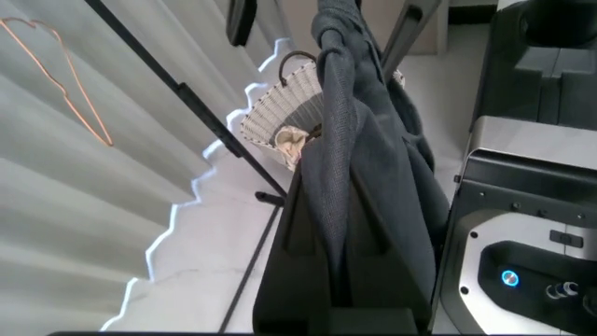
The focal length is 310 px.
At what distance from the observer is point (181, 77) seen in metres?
1.39

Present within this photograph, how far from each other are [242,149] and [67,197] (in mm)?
707

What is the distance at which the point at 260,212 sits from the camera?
1350 millimetres

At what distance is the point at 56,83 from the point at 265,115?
0.66 metres

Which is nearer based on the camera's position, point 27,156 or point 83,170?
point 27,156

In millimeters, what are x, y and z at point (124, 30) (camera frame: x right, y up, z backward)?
(-336, 274, -590)

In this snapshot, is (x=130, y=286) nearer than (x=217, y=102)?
Yes

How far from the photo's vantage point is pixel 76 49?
1.01 meters

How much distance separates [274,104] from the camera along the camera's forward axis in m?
1.07

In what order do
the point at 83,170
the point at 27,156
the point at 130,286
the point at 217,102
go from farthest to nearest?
1. the point at 217,102
2. the point at 130,286
3. the point at 83,170
4. the point at 27,156

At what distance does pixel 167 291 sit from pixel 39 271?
0.47 m

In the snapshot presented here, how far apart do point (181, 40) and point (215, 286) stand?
42.24 inches

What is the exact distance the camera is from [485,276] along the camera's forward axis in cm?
30.7

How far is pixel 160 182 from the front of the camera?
1.37m

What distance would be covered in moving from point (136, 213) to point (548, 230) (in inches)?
55.47

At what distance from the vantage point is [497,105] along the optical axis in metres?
0.38

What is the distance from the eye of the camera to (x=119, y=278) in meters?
1.34

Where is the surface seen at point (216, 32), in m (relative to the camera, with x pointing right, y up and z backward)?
(-0.386, 0.673, -1.477)

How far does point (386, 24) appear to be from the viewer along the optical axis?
56.40 inches

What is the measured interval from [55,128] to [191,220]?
674mm

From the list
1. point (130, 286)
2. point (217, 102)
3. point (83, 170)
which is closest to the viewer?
point (83, 170)

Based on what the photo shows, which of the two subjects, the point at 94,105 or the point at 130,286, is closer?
the point at 94,105

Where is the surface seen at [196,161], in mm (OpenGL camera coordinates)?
(-499, 39, -1522)
